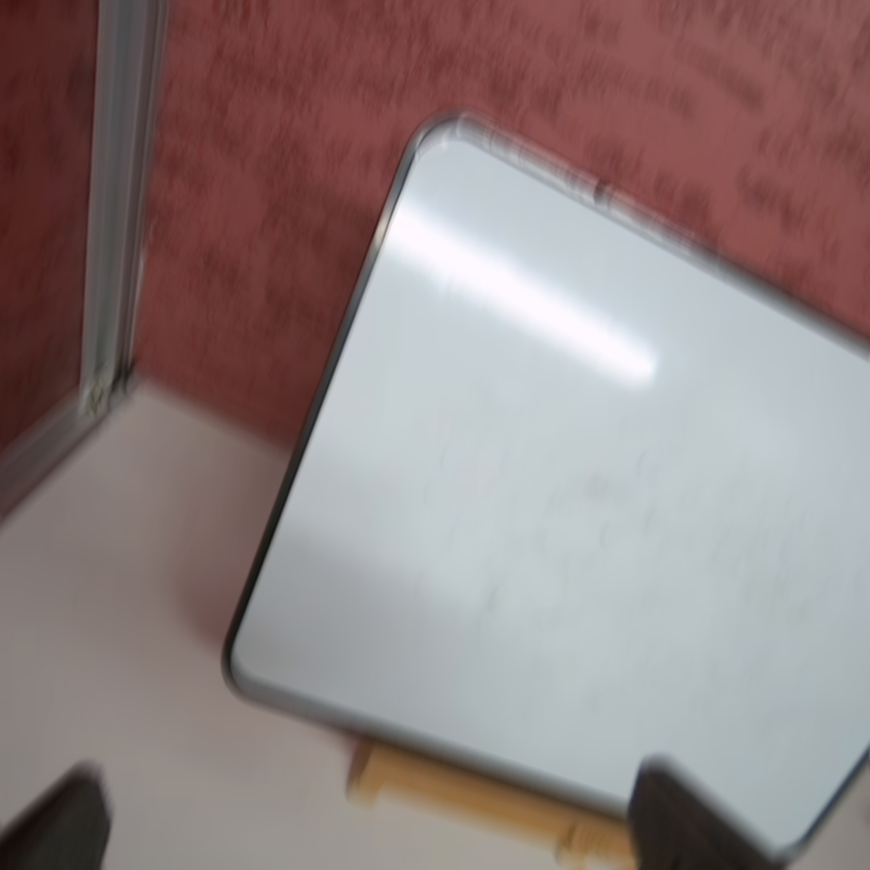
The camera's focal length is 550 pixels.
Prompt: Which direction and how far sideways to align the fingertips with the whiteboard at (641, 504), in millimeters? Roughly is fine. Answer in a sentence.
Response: The off-center distance of the whiteboard at (641, 504) from the gripper centerline is 148 mm right.

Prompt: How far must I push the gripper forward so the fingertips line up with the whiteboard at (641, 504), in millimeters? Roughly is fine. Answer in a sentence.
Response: Depth-wise, along the approach, the whiteboard at (641, 504) lies in front of the fingers by 197 mm.

